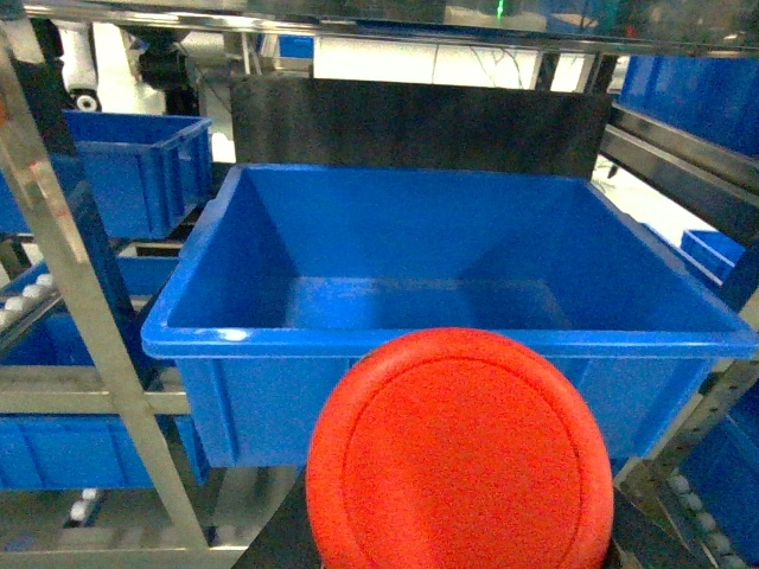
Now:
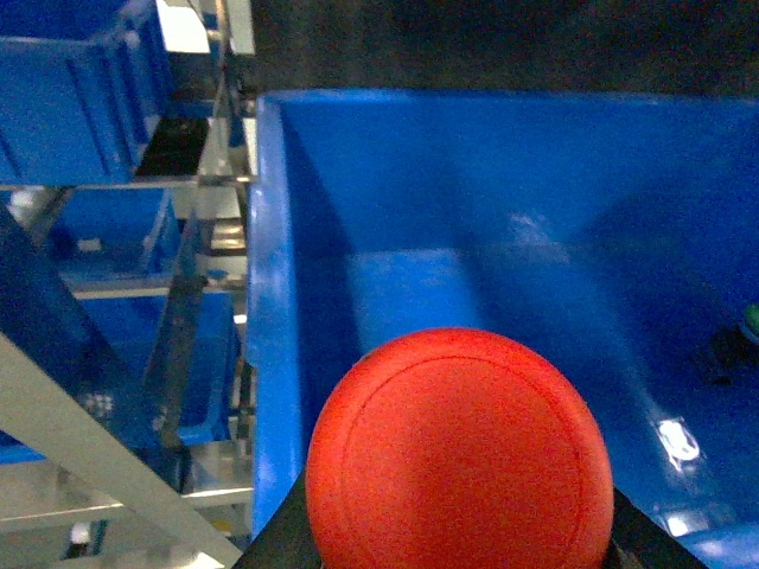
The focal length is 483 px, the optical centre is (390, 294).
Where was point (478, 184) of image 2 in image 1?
[381, 229]
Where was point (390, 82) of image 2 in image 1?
[315, 160]
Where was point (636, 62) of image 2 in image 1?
[477, 151]
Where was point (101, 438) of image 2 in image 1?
[98, 306]
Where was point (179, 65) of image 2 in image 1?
[220, 170]
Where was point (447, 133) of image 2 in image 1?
[352, 191]
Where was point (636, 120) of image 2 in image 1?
[483, 187]
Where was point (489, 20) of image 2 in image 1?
[372, 125]
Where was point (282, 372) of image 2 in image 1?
[188, 264]
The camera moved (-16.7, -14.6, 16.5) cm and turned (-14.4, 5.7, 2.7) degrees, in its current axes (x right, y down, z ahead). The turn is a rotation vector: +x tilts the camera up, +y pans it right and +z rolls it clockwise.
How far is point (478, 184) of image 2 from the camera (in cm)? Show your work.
In image 1: (381, 229)
Lens distortion: small
Corrected for the turn = (381, 229) rotated by (14.4, -5.7, -2.7) degrees = (324, 99)
Parallax in x = 324 - 478 = -154 px
Pixels from centre = 324 - 390 = -66 px
Depth = (focal length * move right - pixels from centre * move ahead) / parallax = (483 * (-16.7) - (-66) * 16.5) / (-154) = (-8066.1 - (-1089)) / (-154) = -6977.1 / (-154) = 45.3 cm
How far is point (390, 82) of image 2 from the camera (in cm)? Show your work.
In image 1: (315, 160)
Lens distortion: small
Corrected for the turn = (315, 160) rotated by (14.4, -5.7, -2.7) degrees = (243, 17)
Parallax in x = 243 - 390 = -147 px
Pixels from centre = 243 - 390 = -147 px
Depth = (focal length * move right - pixels from centre * move ahead) / parallax = (483 * (-16.7) - (-147) * 16.5) / (-147) = (-8066.1 - (-2425.5)) / (-147) = -5640.6 / (-147) = 38.4 cm
